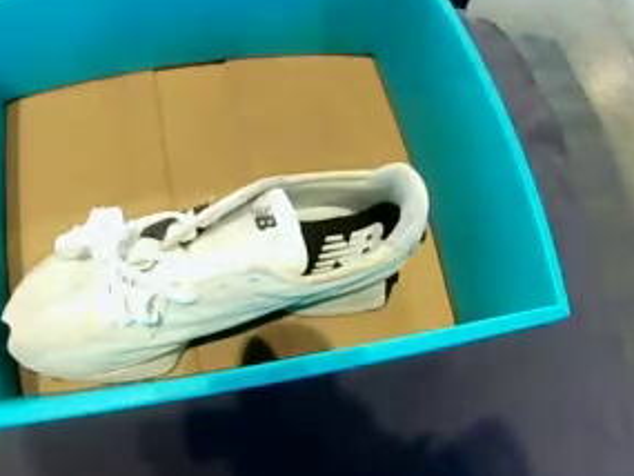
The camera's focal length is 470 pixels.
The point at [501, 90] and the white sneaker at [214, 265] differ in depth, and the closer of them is the white sneaker at [214, 265].
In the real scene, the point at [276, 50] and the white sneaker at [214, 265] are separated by 25.7 cm, point to point.
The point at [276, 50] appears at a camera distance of 41.7 cm.
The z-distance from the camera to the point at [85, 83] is 38.0 cm.
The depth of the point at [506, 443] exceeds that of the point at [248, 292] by 11.4 cm.
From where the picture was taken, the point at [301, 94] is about 41.8 cm away.
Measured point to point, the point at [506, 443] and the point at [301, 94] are 35.8 cm apart.
